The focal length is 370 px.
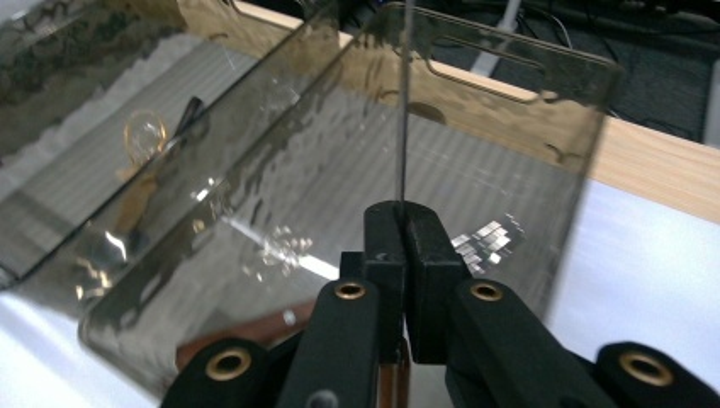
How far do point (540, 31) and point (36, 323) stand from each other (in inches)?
66.57

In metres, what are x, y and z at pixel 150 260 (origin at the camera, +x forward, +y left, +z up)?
(0.155, 0.088, -0.024)

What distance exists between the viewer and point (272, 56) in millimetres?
229

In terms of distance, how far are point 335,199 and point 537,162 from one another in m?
0.148

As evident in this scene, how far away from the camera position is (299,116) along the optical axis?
21.2 cm

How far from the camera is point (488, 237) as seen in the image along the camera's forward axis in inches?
9.20

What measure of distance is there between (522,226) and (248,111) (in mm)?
189

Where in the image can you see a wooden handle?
(247,334)

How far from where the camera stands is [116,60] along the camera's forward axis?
0.318 metres

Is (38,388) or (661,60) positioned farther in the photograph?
(661,60)

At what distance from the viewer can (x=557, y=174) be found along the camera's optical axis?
0.831 feet

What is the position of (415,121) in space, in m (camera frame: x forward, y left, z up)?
(0.290, -0.044, 0.065)

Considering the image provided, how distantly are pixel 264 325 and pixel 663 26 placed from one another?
1908 millimetres

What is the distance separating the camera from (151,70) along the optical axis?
0.330m

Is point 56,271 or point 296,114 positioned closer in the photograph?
point 56,271

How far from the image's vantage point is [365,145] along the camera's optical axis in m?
0.279

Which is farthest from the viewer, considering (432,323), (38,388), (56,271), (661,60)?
(661,60)

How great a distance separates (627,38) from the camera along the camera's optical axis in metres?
1.413
